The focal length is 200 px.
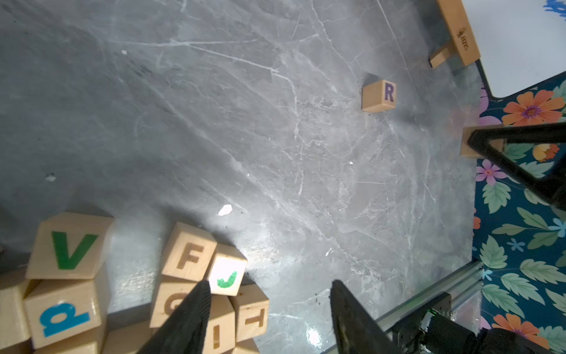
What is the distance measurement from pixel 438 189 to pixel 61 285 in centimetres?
53.5

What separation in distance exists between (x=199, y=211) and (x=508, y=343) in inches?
17.31

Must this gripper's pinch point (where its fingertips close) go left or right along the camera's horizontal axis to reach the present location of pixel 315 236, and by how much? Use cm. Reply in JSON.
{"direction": "right", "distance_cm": 5.0}

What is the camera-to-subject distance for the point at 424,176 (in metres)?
0.364

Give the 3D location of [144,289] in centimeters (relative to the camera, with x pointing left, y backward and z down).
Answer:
(10.1, -15.5, 8.2)

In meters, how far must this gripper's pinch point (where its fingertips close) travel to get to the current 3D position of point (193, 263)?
0.077

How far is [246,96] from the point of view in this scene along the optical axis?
0.189 meters

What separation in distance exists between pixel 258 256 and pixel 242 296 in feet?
0.124

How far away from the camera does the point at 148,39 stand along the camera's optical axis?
0.149 m

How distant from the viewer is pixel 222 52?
6.90 inches

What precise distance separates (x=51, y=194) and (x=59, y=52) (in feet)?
0.282

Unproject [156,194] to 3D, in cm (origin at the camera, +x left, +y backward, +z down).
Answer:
(9.2, -15.7, 1.2)

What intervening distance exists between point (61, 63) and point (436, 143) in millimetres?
518

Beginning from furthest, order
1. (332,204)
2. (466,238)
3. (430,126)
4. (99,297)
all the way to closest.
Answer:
(466,238)
(430,126)
(332,204)
(99,297)

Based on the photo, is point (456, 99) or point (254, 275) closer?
point (254, 275)

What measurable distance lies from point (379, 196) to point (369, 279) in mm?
119

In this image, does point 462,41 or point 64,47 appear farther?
point 462,41

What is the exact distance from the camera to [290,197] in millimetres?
219

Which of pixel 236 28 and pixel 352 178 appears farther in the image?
pixel 352 178

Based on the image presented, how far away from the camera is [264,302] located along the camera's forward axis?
175 millimetres

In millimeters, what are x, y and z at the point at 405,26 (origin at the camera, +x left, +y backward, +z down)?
(-207, -311, -224)

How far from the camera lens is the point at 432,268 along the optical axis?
1.323ft

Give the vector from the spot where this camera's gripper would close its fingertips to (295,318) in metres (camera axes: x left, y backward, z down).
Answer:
(-0.026, -0.137, 0.104)

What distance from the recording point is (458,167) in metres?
0.439

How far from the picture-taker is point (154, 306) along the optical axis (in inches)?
5.30

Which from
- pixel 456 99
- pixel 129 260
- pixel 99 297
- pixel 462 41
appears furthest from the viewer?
pixel 456 99

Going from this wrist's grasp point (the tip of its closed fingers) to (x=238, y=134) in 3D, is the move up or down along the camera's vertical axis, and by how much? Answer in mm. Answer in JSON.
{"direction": "up", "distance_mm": 89}
